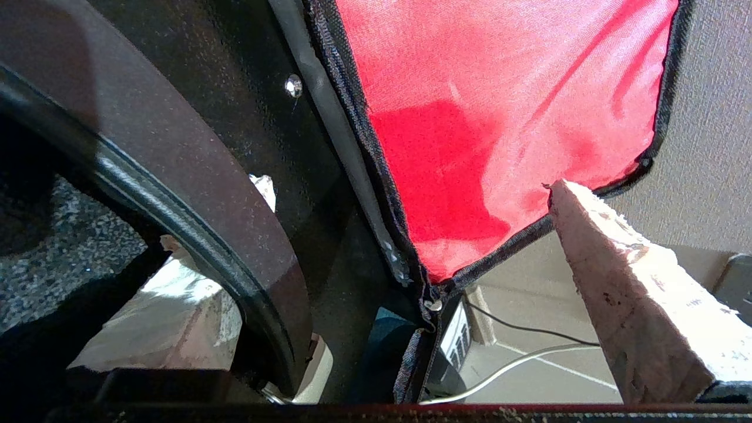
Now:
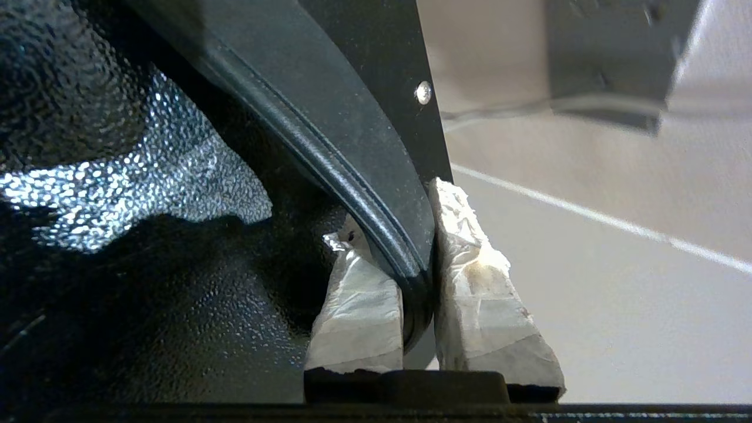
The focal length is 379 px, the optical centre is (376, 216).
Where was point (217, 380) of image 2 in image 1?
out of view
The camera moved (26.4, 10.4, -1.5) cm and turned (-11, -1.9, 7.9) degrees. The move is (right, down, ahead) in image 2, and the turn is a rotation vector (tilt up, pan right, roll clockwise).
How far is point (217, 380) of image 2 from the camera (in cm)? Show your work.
In image 1: out of view, so can't triangulate
Depth by eye ≈ 10.8 cm
